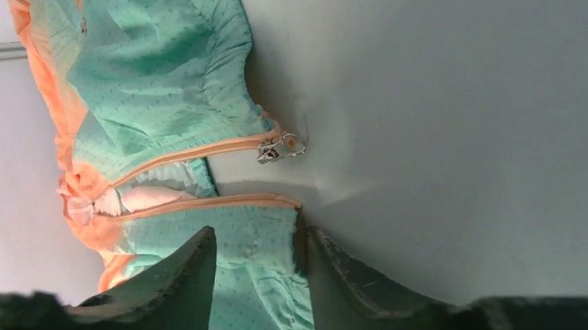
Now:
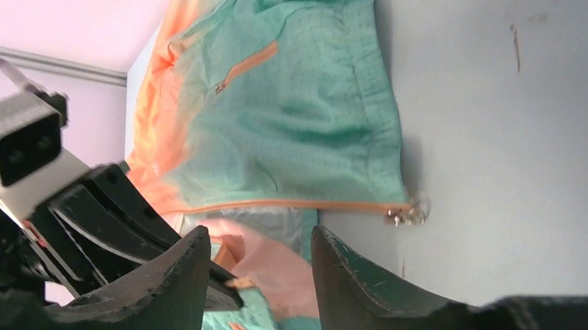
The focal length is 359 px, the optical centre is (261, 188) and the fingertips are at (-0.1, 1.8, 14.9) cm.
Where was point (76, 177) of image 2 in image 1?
out of view
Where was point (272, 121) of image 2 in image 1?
[113, 56]
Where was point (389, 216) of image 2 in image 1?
[262, 152]
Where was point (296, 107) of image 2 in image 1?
[129, 26]
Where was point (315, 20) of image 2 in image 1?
out of view
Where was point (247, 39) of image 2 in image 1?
out of view
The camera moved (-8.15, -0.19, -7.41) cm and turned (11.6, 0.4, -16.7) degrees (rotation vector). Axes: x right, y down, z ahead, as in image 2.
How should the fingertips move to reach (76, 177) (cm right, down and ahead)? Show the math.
In image 1: out of view, so can't triangulate
Estimated depth ≈ 22.5 cm
Right of the camera = (x − centre x) × depth ÷ focal length = (76 − 261) × 22.5 ÷ 359 = -11.6 cm
Down from the camera = (y − centre y) × depth ÷ focal length = (177 − 188) × 22.5 ÷ 359 = -0.7 cm
Offset = (right, down, depth) − fingertips = (-11.6, -0.7, 22.5) − (-0.1, 1.8, 14.9) = (-11.5, -2.5, 7.6) cm
Between the fingers? no
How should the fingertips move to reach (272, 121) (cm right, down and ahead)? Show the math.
In image 1: (113, 56)
Lens distortion: small
Without the rotation = (113, 56) rotated by (-11.6, -0.4, 16.7) degrees = (151, 98)
Parallax in x = 151 − 272 = -121 px
Pixels from centre = 151 − 261 = -110 px
Depth = (focal length × move right − pixels from centre × move ahead) ÷ parallax = (359 × (-8.15) − (-110) × (-7.41)) ÷ (-121) = (-2925.85 − 815.1) ÷ (-121) = -3740.95 ÷ (-121) = 30.9 cm
Right of the camera = (x − centre x) × depth ÷ focal length = (272 − 261) × 30.9 ÷ 359 = 0.9 cm
Down from the camera = (y − centre y) × depth ÷ focal length = (121 − 188) × 30.9 ÷ 359 = -5.8 cm
Offset = (right, down, depth) − fingertips = (0.9, -5.8, 30.9) − (-0.1, 1.8, 14.9) = (1.0, -7.6, 16.0) cm
Between the fingers? no
